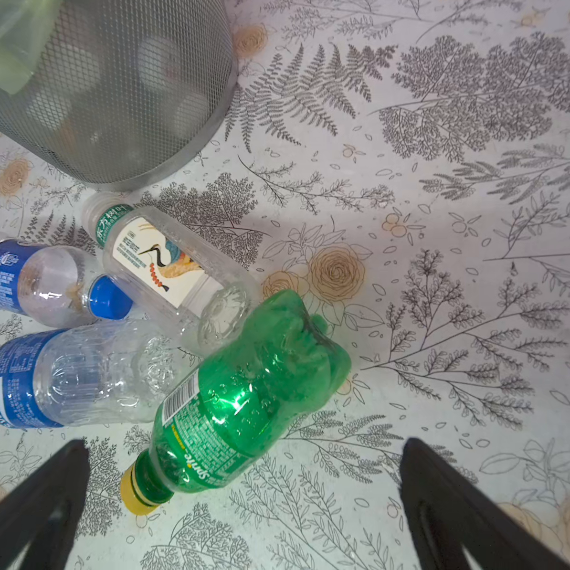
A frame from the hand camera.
Q1. Which is closer to the fingertips of the gripper in this image, the blue-capped bottle at pixel (51,284) or the green bottle at pixel (273,375)?
A1. The green bottle

Q2. in this photo, which way does the Pocari Sweat bottle at pixel (102,372) have to slide to end up at the green bottle at pixel (273,375): right or left?
A2. Right

Q3. Direction in the image for moving the blue-capped bottle at pixel (51,284) to the Pocari Sweat bottle at pixel (102,372)? Answer up or down.
A3. Down

